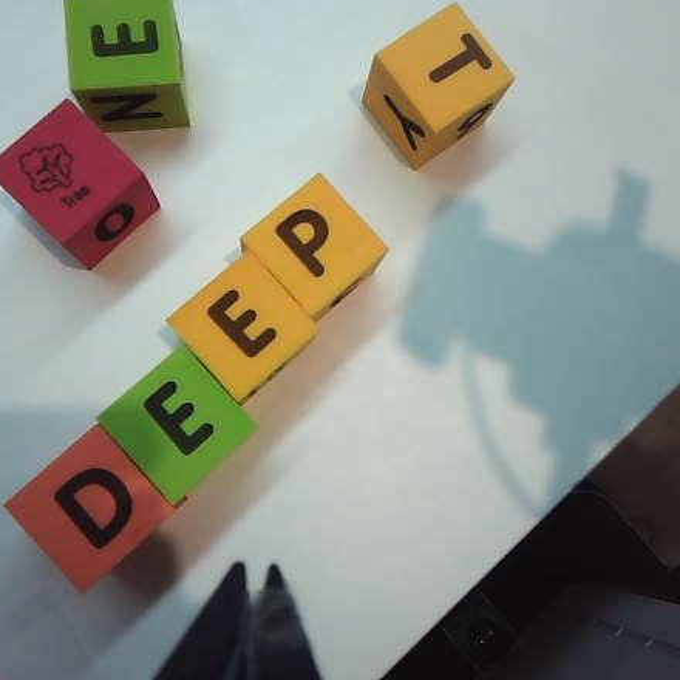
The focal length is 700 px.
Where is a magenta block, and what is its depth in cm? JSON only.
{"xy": [73, 184], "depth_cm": 32.2}
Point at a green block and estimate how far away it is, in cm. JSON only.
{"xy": [125, 56], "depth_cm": 33.5}
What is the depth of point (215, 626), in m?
0.08
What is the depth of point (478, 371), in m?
0.37
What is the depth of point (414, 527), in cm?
35.6
